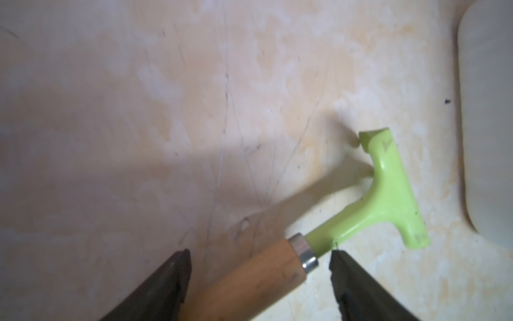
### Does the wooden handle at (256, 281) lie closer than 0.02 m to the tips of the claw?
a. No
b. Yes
b. Yes

